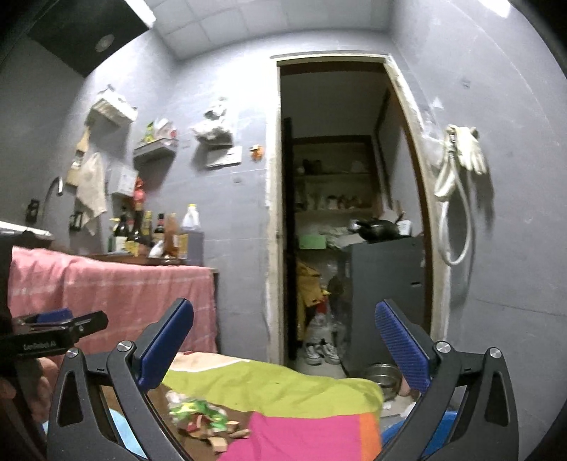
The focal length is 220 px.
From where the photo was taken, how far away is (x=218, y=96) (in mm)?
1020

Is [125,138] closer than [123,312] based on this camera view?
No

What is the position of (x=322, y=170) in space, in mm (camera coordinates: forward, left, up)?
(2194, -430, 690)

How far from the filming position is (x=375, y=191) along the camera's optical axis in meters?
2.00

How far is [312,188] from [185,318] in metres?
2.18

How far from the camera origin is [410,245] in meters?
1.11

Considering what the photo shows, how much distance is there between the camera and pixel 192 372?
382 mm

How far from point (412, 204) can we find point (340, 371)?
4.122 ft

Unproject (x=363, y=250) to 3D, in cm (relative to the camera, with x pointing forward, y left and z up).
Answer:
(113.3, -44.8, -7.6)

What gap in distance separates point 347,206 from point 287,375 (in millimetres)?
1904

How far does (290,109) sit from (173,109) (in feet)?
3.42

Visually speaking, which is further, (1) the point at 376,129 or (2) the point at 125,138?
(1) the point at 376,129

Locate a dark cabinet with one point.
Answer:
(386, 294)

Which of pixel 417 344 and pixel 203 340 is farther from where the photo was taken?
pixel 203 340

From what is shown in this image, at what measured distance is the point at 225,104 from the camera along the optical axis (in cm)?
94.5

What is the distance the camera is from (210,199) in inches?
36.56

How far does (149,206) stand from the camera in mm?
993

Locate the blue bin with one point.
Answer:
[436,433]

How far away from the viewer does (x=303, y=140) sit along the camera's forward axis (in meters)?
2.22

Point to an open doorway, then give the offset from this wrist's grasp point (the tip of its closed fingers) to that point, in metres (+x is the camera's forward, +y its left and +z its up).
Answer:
[347,220], offset (1.957, -0.655, 0.196)
